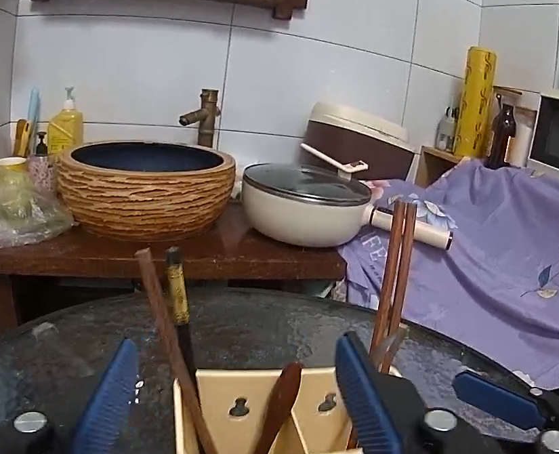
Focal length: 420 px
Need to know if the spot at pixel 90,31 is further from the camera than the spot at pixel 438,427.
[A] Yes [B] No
[A] Yes
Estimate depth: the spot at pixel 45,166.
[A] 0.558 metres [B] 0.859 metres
[B] 0.859 metres
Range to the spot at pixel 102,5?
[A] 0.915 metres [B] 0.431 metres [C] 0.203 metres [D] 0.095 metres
[A] 0.915 metres
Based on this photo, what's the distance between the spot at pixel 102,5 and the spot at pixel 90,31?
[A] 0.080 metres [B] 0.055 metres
[A] 0.080 metres
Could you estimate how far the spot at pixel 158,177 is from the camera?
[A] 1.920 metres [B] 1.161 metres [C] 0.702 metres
[C] 0.702 metres
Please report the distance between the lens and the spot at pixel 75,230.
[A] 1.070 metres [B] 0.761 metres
[B] 0.761 metres
